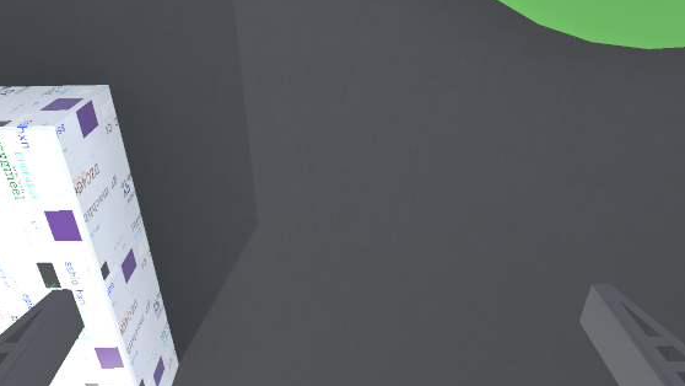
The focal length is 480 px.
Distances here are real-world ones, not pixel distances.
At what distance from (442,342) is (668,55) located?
0.128 m

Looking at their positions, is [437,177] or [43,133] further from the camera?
[437,177]

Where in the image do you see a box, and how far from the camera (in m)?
(44, 231), 0.127 m

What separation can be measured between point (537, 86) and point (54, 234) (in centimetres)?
14.4

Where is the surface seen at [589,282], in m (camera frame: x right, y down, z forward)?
(0.094, 0.034, 0.186)

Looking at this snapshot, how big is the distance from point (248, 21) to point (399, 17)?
4.3 centimetres

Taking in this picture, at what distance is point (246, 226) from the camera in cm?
16.9

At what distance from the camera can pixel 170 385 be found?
0.624 feet

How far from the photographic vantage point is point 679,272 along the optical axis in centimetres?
18.5

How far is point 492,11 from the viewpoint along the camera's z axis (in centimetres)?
13.7

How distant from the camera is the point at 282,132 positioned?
0.152 m

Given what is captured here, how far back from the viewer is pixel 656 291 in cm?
18.9

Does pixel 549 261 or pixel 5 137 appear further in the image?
pixel 549 261

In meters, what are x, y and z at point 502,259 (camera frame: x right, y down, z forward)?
(0.059, 0.025, 0.180)

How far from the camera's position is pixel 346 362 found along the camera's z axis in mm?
204

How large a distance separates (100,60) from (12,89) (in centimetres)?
2.7

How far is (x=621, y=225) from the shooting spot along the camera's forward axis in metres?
0.173

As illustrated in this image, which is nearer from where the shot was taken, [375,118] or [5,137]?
[5,137]
